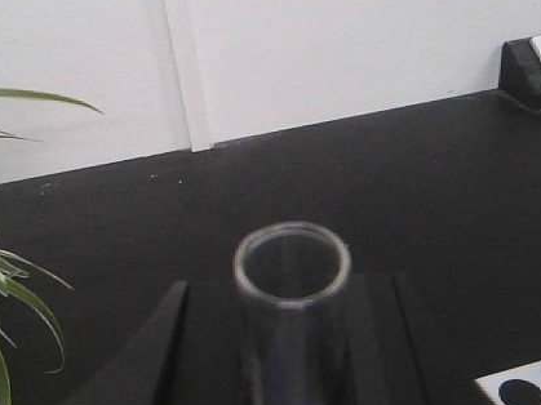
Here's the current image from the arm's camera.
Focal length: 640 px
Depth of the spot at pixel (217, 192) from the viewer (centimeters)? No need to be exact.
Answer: 74
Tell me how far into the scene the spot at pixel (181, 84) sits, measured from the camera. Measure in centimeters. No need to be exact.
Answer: 79
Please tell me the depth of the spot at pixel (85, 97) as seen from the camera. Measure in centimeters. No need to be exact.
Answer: 78
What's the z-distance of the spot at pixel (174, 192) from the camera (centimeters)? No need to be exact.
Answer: 75
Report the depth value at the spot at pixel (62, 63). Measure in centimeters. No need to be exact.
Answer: 75
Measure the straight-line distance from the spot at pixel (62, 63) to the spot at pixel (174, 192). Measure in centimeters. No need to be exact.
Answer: 20
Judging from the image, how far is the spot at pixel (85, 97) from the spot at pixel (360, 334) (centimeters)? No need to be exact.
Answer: 73
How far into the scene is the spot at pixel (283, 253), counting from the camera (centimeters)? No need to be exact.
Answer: 10
